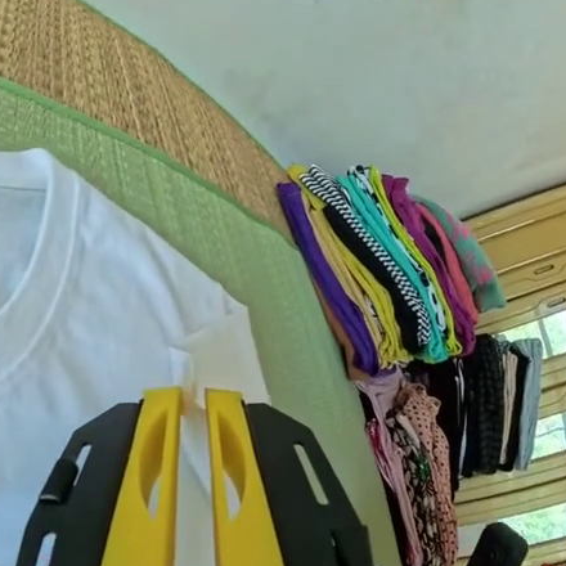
(1) What distance separates the spot at x=236, y=147 from the camera? Round it. Use a full sentence.
Solution: From the look of it, the spot at x=236, y=147 is 78 centimeters from the camera.
(2) What distance separates the spot at x=134, y=562 from the camera? Round it. Use a full sentence.
Solution: From the look of it, the spot at x=134, y=562 is 5 centimeters from the camera.
(3) What distance separates the spot at x=480, y=507 from the camera? Round it. Use a full sentence.
Solution: From the look of it, the spot at x=480, y=507 is 158 centimeters from the camera.
(4) What distance separates the spot at x=134, y=185 from the camera? Round it. Use a full sentence.
Solution: From the look of it, the spot at x=134, y=185 is 37 centimeters from the camera.
